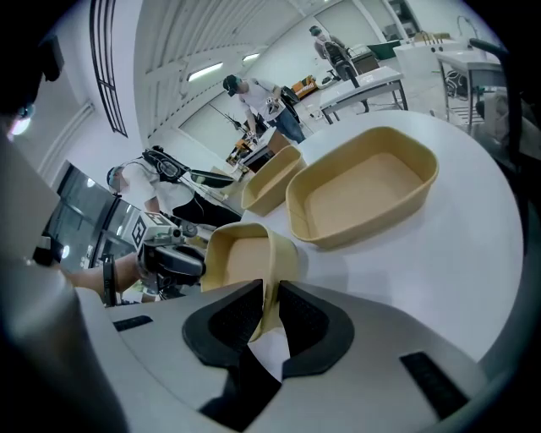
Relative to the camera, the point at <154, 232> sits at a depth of 21 cm.
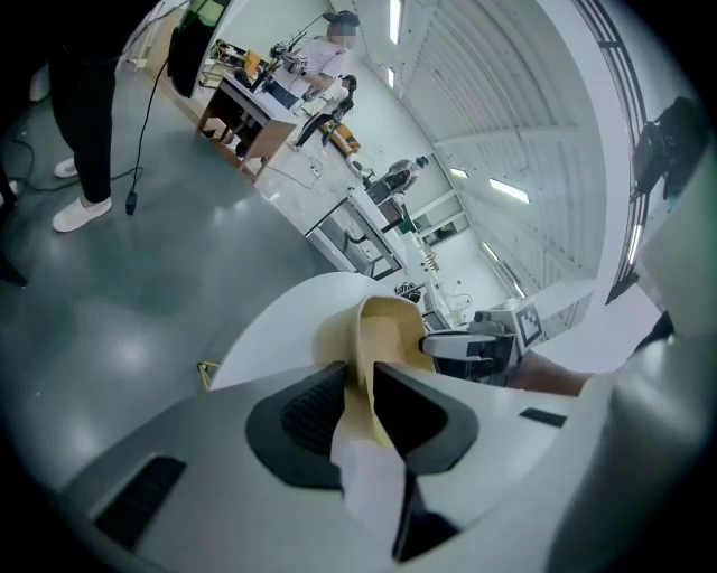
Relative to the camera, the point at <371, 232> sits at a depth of 116 cm.
